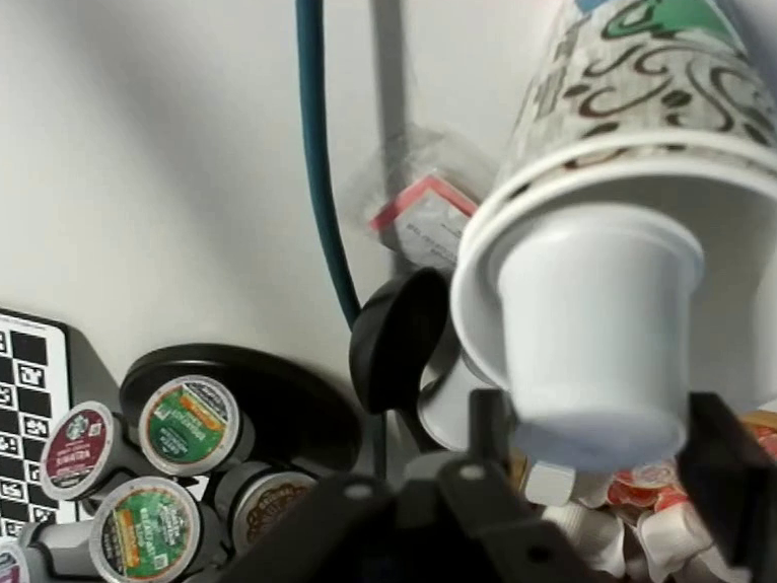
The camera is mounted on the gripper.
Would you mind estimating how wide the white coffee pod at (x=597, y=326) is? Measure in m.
Around 0.040 m.
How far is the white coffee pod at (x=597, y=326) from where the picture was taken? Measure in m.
Around 0.151 m.
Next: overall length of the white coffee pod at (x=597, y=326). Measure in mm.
Around 58 mm.
